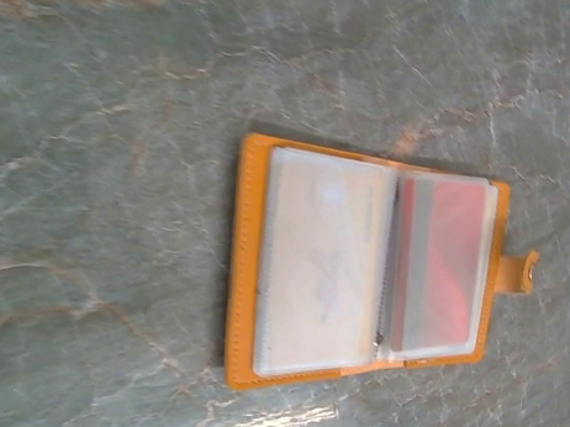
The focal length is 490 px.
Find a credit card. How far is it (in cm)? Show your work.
Position in the image: (449, 251)
Endpoints: (427, 356), (449, 176)
Size in the image = √((449 - 427)² + (356 - 176)²) = 181 px
Actual size ≈ 9.3 cm
Depth = focal length × actual size / size in the image = 490 × 9.3 / 181 = 25.2 cm
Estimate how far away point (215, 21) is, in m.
0.18
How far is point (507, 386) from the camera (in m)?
0.31
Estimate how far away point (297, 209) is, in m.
0.20
